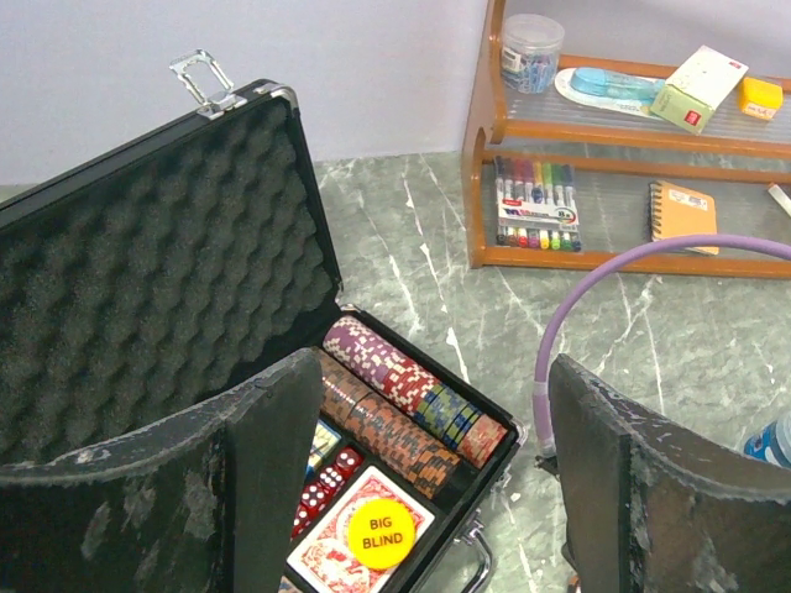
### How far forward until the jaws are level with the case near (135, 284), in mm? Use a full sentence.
Measured along the approach axis, the fingertips are short of the case near (135, 284) by 138 mm.

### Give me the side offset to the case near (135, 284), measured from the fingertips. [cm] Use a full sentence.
Centering the tool tip on the case near (135, 284) calls for a sideways translation of 20 cm left.

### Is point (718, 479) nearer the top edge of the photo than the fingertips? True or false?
False.

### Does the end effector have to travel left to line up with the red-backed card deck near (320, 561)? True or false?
true

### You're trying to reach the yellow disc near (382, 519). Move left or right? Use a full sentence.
With the gripper as reference, the yellow disc near (382, 519) sits to the left.

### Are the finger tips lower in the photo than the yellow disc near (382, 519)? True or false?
False.

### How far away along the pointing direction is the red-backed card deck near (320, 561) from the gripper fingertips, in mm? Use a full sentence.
To be level with the red-backed card deck near (320, 561), the gripper must still advance 12 mm.

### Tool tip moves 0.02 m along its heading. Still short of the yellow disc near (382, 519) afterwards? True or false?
true

